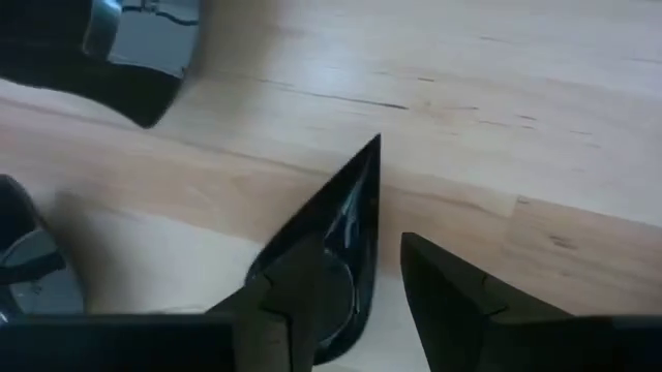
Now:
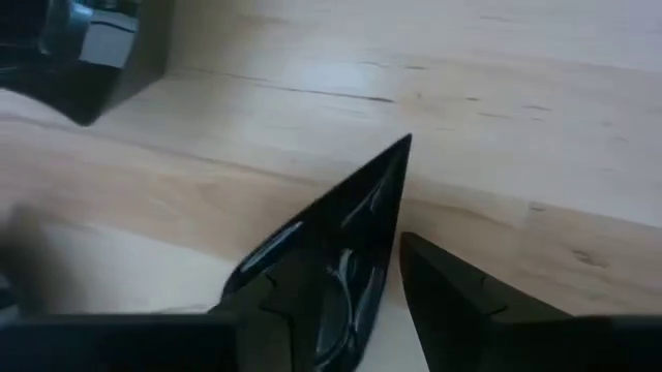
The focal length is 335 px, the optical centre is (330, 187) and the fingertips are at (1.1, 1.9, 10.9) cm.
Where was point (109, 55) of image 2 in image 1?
[163, 61]
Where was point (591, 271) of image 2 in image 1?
[564, 252]
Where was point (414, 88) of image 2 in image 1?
[423, 97]
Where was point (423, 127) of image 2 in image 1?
[430, 131]
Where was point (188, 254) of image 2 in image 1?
[219, 238]
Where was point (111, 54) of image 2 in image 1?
[166, 61]
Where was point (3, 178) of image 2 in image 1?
[49, 167]
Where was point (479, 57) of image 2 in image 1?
[480, 73]
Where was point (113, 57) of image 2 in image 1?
[168, 64]
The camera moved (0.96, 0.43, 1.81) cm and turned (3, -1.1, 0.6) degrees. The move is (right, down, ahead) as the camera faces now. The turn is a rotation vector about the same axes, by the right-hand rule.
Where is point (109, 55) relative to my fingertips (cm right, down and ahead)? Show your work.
In image 1: (163, 61)
Lens distortion: small
Corrected for the turn = (163, 61) rotated by (-3, 1.1, -0.6) degrees = (173, 83)
Disparity in x = 173 - 109 = 64 px
Pixels from centre = 173 - 330 = -157 px
Depth = (focal length * move right - pixels from centre * move ahead) / disparity = (335 * 0.96 - (-157) * 1.81) / 64 = (321.6 - (-284.17)) / 64 = 605.77 / 64 = 9.5 cm
Right of the camera = (x - centre x) * depth / focal length = (109 - 330) * 9.5 / 335 = -6.3 cm
Down from the camera = (y - centre y) * depth / focal length = (55 - 187) * 9.5 / 335 = -3.7 cm
Offset = (right, down, depth) - fingertips = (-6.3, -3.7, 9.5) - (1.1, 1.9, 10.9) = (-7.4, -5.6, -1.4) cm
Between the fingers? no
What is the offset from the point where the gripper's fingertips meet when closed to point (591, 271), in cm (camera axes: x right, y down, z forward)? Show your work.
In image 1: (564, 252)
Lens distortion: small, but the point shifts too little to triangulate reliably
Depth ~ 10.0 cm
Right of the camera = (x - centre x) * depth / focal length = (591 - 330) * 10.0 / 335 = 7.8 cm
Down from the camera = (y - centre y) * depth / focal length = (271 - 187) * 10.0 / 335 = 2.5 cm
Offset = (right, down, depth) - fingertips = (7.8, 2.5, 10.0) - (1.1, 1.9, 10.9) = (6.7, 0.6, -0.9) cm
Between the fingers? no
